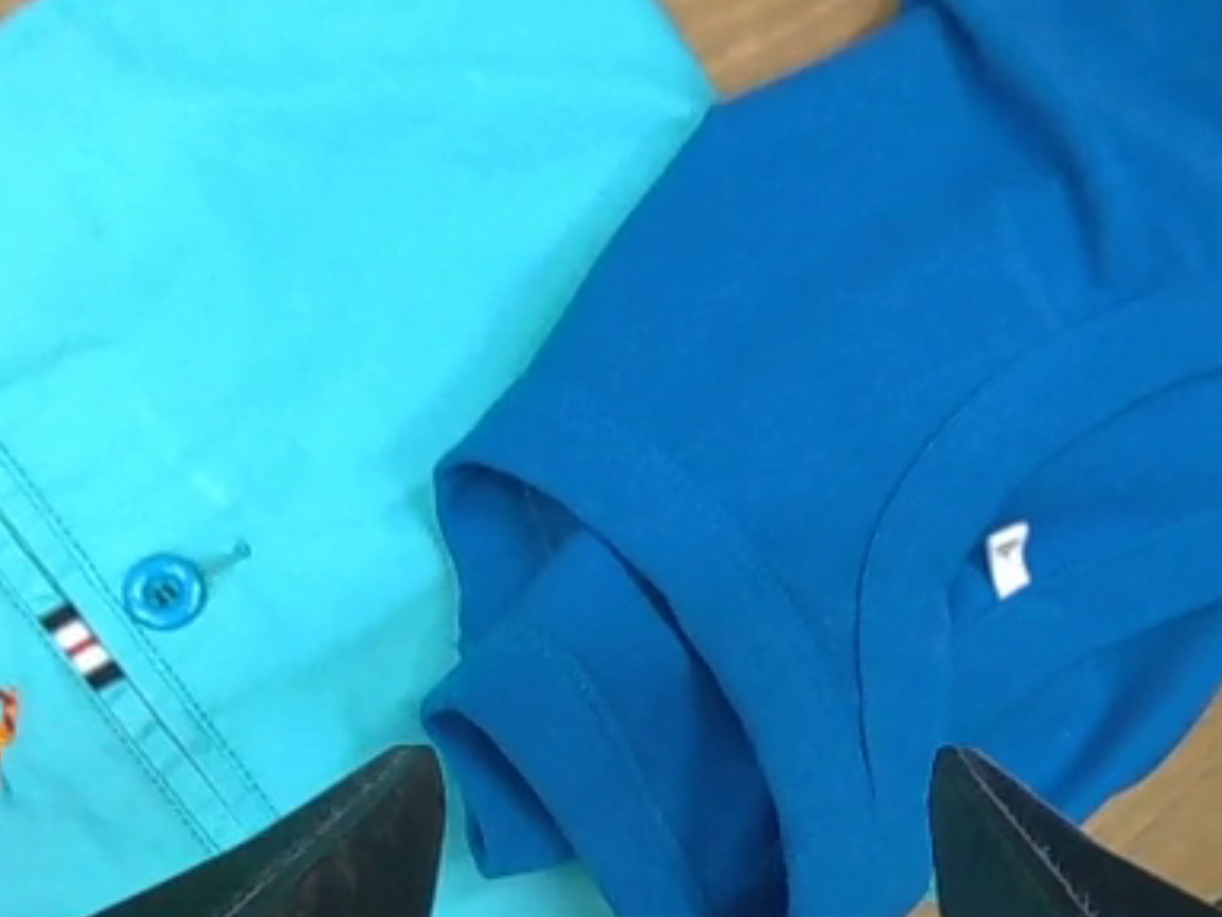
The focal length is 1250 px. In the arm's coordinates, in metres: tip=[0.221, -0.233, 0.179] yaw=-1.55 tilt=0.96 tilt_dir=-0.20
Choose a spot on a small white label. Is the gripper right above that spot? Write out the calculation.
Small white label: pixel (1007, 561)
Spot straight below the gripper: (558, 738)
Error right in the picture: about 0.107 m
Error up in the picture: about 0.038 m
Picture right, in the arm's axes = (cos(yaw), sin(yaw)) = (cos(-1.55), sin(-1.55)) = (0.021, -1.000)
Picture up, in the arm's axes = (-sin(yaw), cos(yaw)) = (1.000, 0.021)
Move = error right * picture right + error up * picture up = 0.107 * (0.021, -1.000) + 0.038 * (1.000, 0.021) = (0.040, -0.106) m
Target = tip + move = (0.221, -0.233) + (0.040, -0.106) = (0.261, -0.339) m
Distance to move = sqrt(0.040^2 + (-0.106)^2) = 0.113 m
Lined up (within 0.02 m)? 0.113 >= 0.02, so no
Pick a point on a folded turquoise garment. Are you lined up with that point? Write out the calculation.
Folded turquoise garment: pixel (125, 380)
Spot straight below the gripper: (558, 738)
Error right in the picture: about -0.085 m
Error up in the picture: about 0.075 m
Picture right, in the arm's axes = (cos(yaw), sin(yaw)) = (cos(-1.55), sin(-1.55)) = (0.021, -1.000)
Picture up, in the arm's axes = (-sin(yaw), cos(yaw)) = (1.000, 0.021)
Move = error right * picture right + error up * picture up = -0.085 * (0.021, -1.000) + 0.075 * (1.000, 0.021) = (0.073, 0.087) m
Target = tip + move = (0.221, -0.233) + (0.073, 0.087) = (0.294, -0.146) m
Distance to move = sqrt(0.073^2 + 0.087^2) = 0.114 m
Lined up (within 0.02 m)? 0.114 >= 0.02, so no
